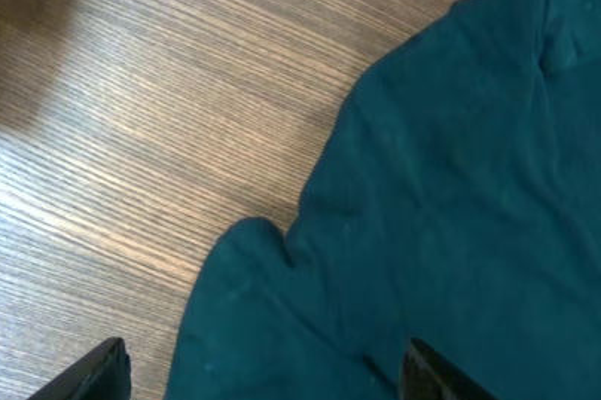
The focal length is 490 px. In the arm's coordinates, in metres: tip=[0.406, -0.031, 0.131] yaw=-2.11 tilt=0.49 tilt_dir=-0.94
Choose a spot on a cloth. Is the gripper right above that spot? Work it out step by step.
Cloth: pixel (516, 229)
Going straight down, the gripper lands at: (204, 259)
Gap right in the image ≈ 0.169 m
Gap up in the image ≈ 0.014 m
Image right, in the arm's axes = (cos(yaw), sin(yaw)) = (cos(-2.11), sin(-2.11)) = (-0.513, -0.858)
Image up, in the arm's axes = (-sin(yaw), cos(yaw)) = (0.858, -0.513)
Move = gap right × image right + gap up × image up = 0.169 × (-0.513, -0.858) + 0.014 × (0.858, -0.513) = (-0.075, -0.152) m
Target = tip + move = (0.406, -0.031) + (-0.075, -0.152) = (0.331, -0.183) m
Distance to move = √((-0.075)² + (-0.152)²) = 0.169 m
Lined up (within 0.02 m)? 0.169 ≥ 0.02, so no
